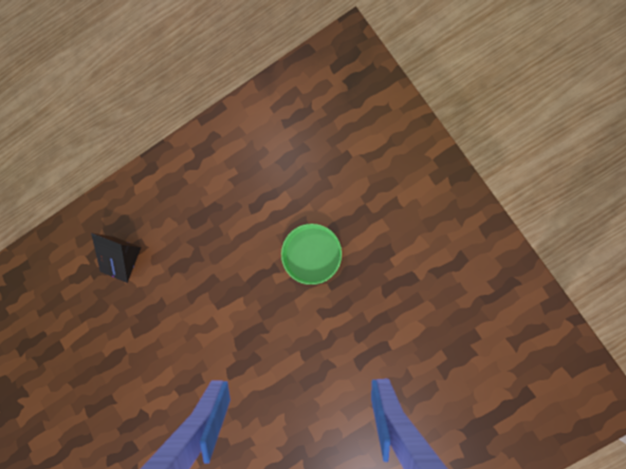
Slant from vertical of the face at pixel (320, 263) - 90 degrees
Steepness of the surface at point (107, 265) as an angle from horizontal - 36 degrees
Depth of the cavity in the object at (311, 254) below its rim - 1.5 centimetres
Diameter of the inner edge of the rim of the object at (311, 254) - 6.3 centimetres
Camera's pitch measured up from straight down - 11 degrees
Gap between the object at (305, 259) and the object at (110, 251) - 17.8 centimetres
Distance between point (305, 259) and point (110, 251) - 22.4 centimetres
